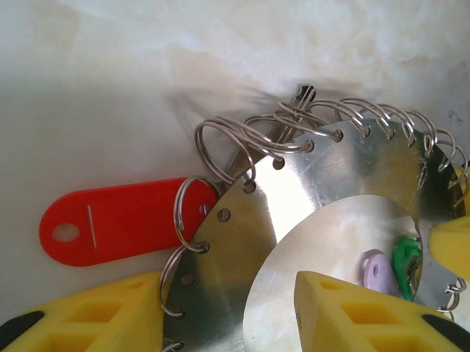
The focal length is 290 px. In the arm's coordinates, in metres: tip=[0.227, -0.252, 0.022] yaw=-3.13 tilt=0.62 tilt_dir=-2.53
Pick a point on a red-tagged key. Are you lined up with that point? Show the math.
Red-tagged key: at (101, 225)
Spot straight below the gripper: (232, 283)
Gap right in the picture ≈ -0.038 m
Gap up in the picture ≈ 0.023 m
Picture right, in the arm's axes = (cos(yaw), sin(yaw)) = (cos(-3.13), sin(-3.13)) = (-1.000, -0.012)
Picture up, in the arm's axes = (-sin(yaw), cos(yaw)) = (0.012, -1.000)
Move = gap right * picture right + gap up * picture up = -0.038 * (-1.000, -0.012) + 0.023 * (0.012, -1.000) = (0.038, -0.023) m
Goal = tip + move = (0.227, -0.252) + (0.038, -0.023) = (0.265, -0.275) m
Distance to move = sqrt(0.038^2 + (-0.023)^2) = 0.044 m
Lined up (within 0.02 m)? 0.044 >= 0.02, so no
